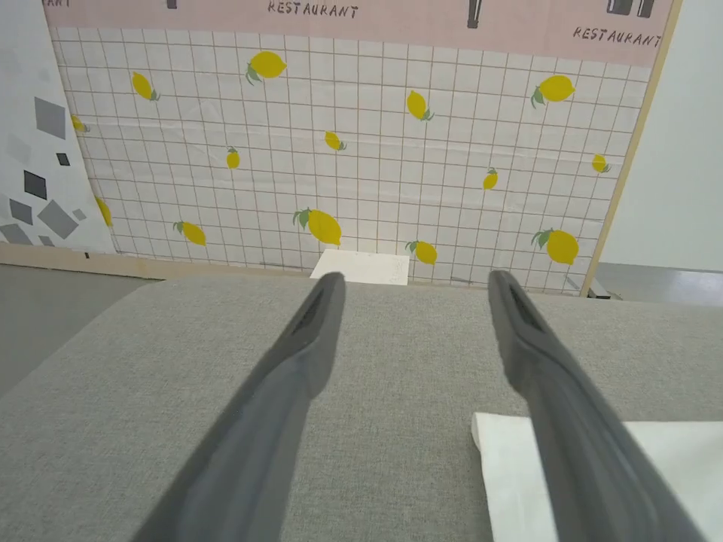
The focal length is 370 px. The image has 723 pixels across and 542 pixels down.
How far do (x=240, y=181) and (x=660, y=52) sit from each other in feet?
3.109

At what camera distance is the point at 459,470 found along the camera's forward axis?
22.5 centimetres

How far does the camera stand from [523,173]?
0.805 m

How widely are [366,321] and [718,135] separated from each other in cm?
111.8

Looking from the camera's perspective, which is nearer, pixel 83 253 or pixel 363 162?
pixel 363 162

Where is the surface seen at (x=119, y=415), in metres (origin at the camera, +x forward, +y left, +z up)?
(0.276, 0.169, -0.101)

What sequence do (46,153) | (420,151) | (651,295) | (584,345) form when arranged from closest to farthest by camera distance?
(584,345) → (420,151) → (46,153) → (651,295)

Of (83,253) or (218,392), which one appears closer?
(218,392)

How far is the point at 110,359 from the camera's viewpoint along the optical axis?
0.329 metres

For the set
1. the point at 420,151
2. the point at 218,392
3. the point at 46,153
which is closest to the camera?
the point at 218,392

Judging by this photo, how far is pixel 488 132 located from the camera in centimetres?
77.7

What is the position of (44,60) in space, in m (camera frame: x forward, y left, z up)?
(0.829, 0.694, 0.460)

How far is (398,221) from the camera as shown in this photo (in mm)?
914

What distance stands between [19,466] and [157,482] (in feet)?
0.307

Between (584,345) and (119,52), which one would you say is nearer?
(584,345)

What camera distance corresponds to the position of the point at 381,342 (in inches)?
13.22

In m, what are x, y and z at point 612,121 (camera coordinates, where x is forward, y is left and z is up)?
(0.722, -0.530, 0.319)

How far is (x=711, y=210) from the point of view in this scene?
0.942 meters

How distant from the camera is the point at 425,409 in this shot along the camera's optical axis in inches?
10.51

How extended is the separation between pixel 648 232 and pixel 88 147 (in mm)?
1511

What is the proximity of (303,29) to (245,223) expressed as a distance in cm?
47.4

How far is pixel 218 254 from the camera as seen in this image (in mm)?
1044

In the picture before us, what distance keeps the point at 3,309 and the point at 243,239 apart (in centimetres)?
65.0
